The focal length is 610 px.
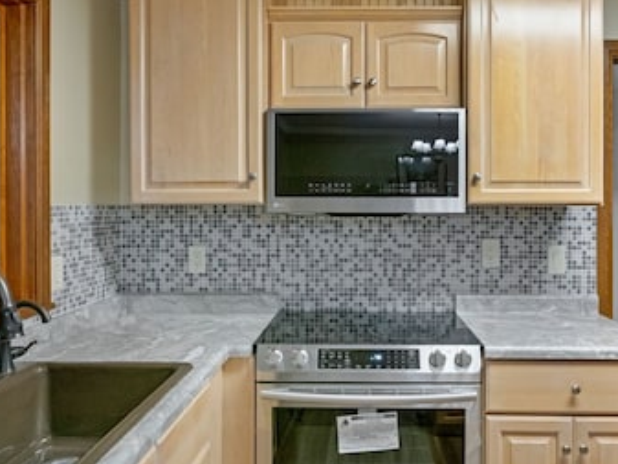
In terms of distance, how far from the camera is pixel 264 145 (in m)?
2.26

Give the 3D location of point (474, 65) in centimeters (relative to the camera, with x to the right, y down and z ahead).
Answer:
(60, -61, 216)

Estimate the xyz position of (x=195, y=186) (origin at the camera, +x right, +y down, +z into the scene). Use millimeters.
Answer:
(-415, -172, 2293)

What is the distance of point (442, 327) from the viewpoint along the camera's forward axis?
2223 mm

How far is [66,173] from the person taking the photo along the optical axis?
2235 mm

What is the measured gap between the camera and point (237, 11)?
7.30 ft

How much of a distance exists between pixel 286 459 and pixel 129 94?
1.55 m

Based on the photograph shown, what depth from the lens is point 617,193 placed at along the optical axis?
185 inches

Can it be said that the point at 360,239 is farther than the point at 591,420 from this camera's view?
Yes

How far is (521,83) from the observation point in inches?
84.2

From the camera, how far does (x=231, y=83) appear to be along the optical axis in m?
2.24

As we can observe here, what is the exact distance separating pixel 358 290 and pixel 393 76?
901 millimetres

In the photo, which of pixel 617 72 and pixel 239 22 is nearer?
pixel 239 22

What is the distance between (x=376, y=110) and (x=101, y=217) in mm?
1195

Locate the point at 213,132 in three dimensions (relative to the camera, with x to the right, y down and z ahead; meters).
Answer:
(-0.34, -0.37, 2.26)

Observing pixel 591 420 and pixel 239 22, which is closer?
pixel 591 420

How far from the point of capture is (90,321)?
2389 mm

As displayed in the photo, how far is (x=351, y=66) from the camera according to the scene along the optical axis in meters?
2.27

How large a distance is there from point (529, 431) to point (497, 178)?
2.86ft

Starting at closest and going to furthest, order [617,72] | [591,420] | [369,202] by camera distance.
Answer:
1. [591,420]
2. [369,202]
3. [617,72]

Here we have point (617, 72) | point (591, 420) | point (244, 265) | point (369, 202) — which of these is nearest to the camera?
point (591, 420)

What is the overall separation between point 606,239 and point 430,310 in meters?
0.81

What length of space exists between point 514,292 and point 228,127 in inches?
52.9
